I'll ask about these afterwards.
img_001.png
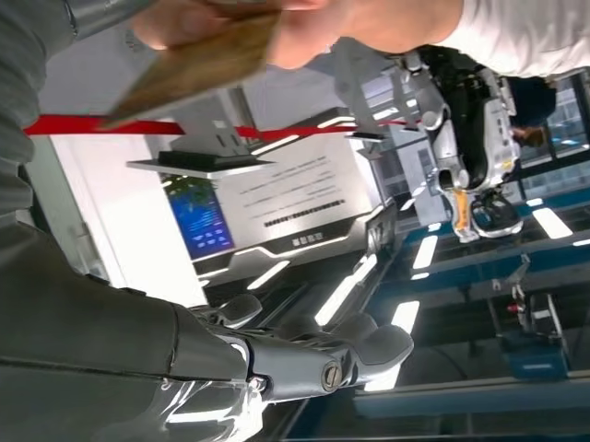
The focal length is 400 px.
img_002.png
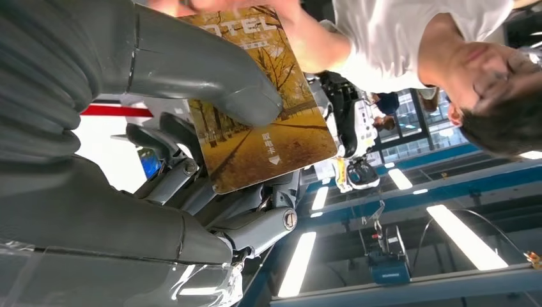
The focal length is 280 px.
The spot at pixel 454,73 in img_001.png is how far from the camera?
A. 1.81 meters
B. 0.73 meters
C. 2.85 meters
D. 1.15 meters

A. 1.81 meters

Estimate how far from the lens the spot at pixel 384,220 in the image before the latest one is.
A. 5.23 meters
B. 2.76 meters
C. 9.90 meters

A. 5.23 meters

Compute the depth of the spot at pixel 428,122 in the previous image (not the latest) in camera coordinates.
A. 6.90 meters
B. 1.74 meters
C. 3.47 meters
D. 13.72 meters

B. 1.74 meters

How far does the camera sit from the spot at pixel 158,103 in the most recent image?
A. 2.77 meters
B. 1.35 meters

B. 1.35 meters

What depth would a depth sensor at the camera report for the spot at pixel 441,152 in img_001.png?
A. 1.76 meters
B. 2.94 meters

A. 1.76 meters

